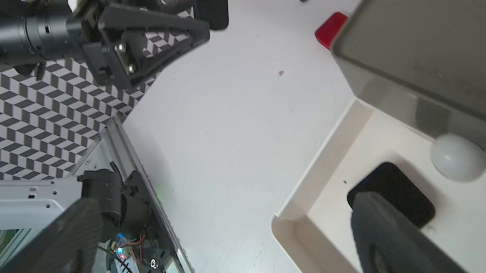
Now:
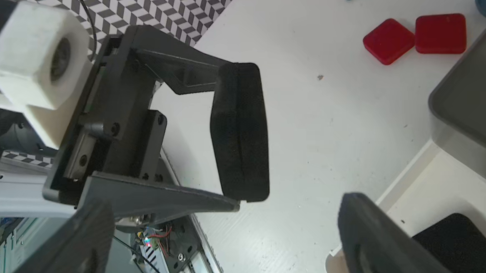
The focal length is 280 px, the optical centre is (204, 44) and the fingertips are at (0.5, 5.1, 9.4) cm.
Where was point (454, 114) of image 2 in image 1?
[355, 55]
